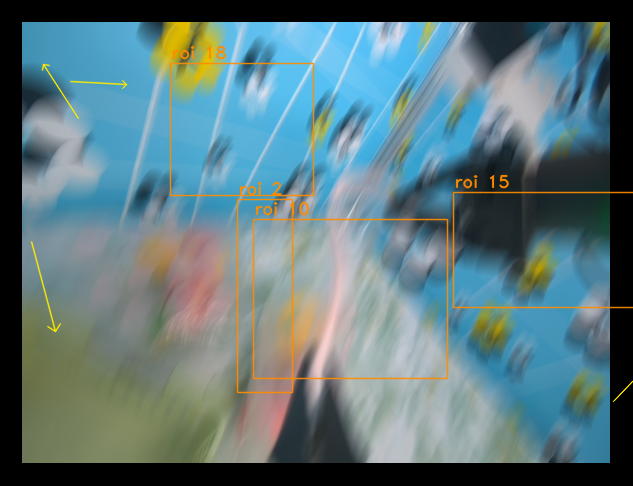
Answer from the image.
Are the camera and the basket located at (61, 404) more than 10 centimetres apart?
Yes.
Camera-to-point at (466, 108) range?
Around 60.7 centimetres.
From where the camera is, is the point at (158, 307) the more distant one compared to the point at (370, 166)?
No.
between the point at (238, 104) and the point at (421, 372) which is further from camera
I think the point at (421, 372).
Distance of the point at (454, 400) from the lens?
It's roughly 50.9 centimetres from the lens.
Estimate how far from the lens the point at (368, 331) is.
Approximately 52.6 centimetres.
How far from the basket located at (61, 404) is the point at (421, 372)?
That's roughly 54.7 centimetres.
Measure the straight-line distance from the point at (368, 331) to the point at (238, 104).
Just about 47.9 centimetres.
